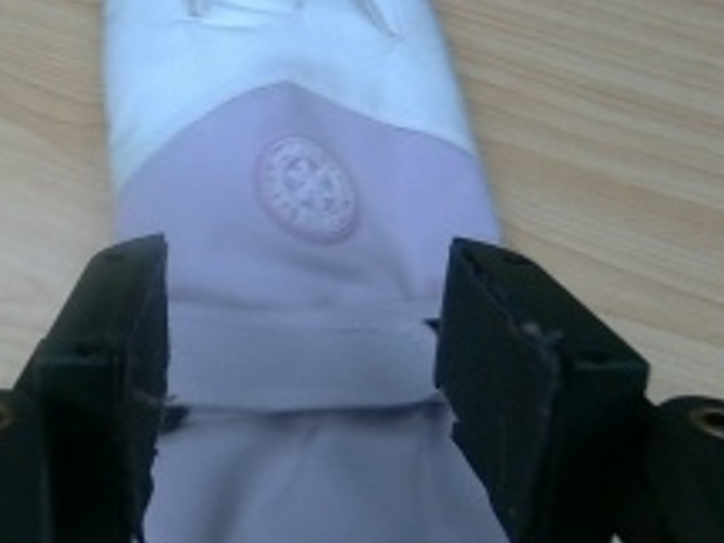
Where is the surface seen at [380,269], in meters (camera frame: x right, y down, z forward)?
(0.004, 0.000, 0.184)

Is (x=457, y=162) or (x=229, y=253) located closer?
(x=229, y=253)

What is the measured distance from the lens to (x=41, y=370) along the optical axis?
61 mm

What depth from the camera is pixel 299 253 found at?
0.587ft

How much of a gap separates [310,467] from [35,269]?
0.349ft

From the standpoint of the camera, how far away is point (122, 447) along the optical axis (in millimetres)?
65

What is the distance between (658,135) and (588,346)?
201 millimetres

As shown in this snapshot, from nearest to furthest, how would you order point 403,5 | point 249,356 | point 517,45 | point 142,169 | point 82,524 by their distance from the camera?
point 82,524 → point 249,356 → point 142,169 → point 403,5 → point 517,45

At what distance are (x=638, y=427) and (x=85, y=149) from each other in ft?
0.64

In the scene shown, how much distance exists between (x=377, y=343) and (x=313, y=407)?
2.2 centimetres

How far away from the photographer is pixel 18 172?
8.59 inches

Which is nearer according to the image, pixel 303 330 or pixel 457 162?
pixel 303 330

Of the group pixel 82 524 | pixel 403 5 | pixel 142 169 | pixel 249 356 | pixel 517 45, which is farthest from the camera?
pixel 517 45

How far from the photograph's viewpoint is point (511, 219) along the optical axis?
0.771 feet

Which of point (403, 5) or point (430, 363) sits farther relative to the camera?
point (403, 5)

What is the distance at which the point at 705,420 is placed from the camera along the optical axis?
0.08 metres

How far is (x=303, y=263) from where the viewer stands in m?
0.18

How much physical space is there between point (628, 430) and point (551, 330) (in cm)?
1.2

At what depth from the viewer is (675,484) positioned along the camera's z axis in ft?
0.23

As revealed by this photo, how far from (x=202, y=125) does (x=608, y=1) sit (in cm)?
17.8

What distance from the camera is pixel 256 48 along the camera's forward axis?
7.98 inches

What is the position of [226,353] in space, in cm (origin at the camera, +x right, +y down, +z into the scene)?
(-3.0, 1.8, 16.0)

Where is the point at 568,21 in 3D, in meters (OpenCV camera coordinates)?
(0.074, -0.092, 0.282)
